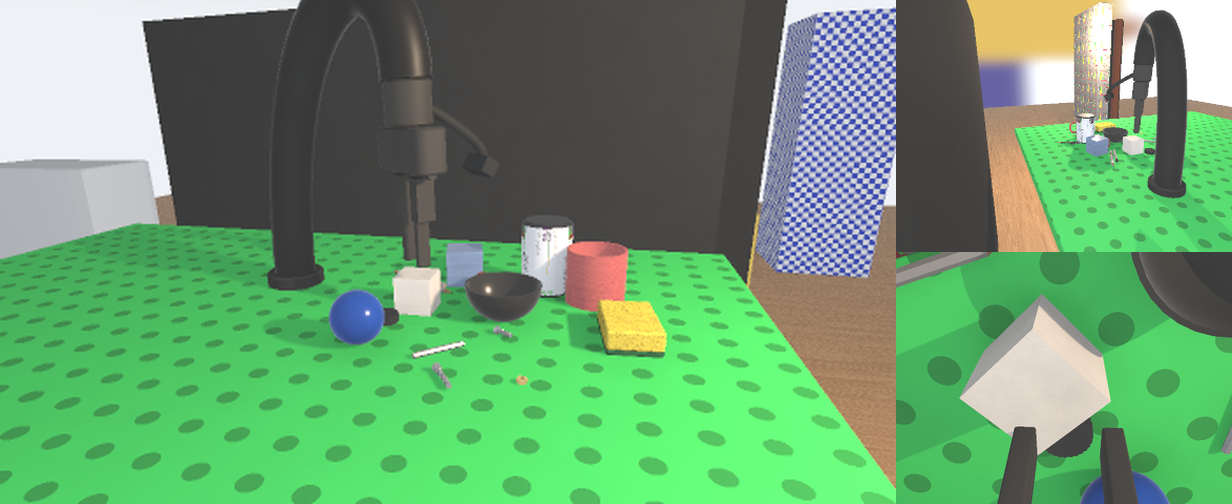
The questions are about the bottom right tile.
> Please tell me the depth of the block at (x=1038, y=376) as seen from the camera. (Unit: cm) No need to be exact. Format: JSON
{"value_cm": 15}
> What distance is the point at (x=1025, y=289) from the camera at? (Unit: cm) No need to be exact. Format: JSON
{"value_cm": 18}
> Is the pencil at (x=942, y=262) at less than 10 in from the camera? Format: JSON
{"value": true}
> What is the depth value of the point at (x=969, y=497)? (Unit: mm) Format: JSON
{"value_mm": 272}
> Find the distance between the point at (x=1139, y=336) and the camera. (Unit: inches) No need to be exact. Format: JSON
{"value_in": 8}
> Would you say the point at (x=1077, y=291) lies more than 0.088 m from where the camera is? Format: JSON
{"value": true}
